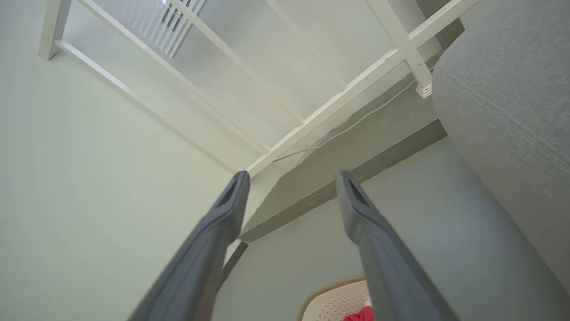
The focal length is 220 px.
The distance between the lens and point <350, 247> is 62.0 cm.
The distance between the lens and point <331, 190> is 78.1 cm.
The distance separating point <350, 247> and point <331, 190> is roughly 21.4 cm.
